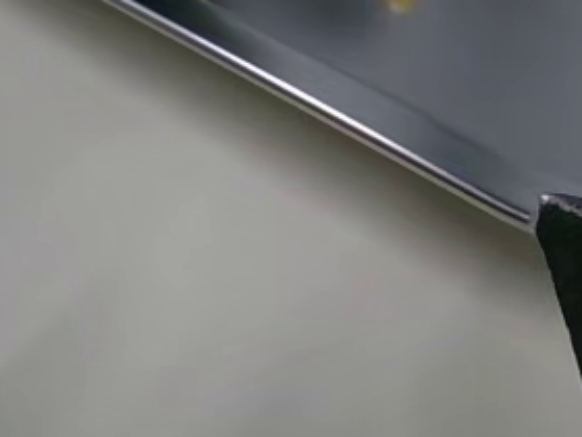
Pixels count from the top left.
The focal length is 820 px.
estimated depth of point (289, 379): 14.5 cm
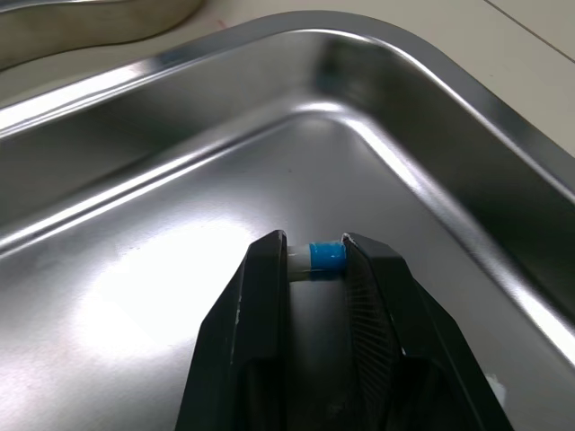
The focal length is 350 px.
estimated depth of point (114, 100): 10.3 cm
